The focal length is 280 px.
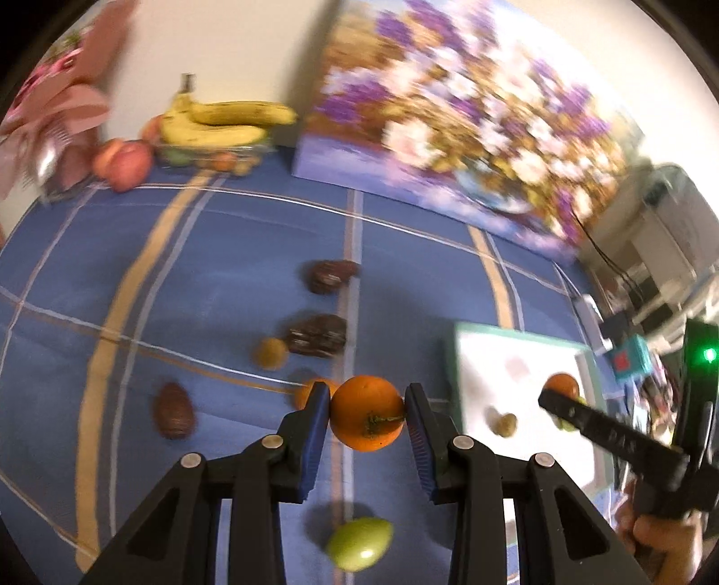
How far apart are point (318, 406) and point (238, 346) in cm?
15.6

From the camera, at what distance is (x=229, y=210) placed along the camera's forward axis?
0.291 m

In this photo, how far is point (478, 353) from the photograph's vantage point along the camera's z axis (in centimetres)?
29.3

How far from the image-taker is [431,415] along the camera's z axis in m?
0.086

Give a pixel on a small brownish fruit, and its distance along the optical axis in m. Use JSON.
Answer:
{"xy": [503, 422], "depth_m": 0.239}

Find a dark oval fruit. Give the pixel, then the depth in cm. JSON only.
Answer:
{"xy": [173, 410], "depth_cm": 15.5}

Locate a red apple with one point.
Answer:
(123,164)

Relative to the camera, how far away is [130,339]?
0.184 meters

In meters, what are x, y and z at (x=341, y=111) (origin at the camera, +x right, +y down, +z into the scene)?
(-0.030, -0.275, 0.294)

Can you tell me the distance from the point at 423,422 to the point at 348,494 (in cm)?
15.2

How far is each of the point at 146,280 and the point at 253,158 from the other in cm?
22.8

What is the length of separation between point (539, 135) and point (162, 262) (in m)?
0.549

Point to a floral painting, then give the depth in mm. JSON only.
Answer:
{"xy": [449, 112], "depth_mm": 294}

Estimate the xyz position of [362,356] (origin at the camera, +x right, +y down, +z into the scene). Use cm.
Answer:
(-0.1, 3.7, 25.3)

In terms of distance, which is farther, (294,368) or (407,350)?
(407,350)

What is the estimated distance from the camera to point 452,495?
2.35 inches

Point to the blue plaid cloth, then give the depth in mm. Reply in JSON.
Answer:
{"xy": [202, 270], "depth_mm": 243}

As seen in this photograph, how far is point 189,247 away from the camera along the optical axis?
250mm

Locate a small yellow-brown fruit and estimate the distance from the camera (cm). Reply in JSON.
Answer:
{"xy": [271, 352], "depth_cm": 20.8}

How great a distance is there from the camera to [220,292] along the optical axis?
23.8 cm

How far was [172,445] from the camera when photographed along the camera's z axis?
6.32 inches

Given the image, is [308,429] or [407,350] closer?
[308,429]

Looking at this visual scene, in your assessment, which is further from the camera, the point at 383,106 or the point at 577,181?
the point at 577,181
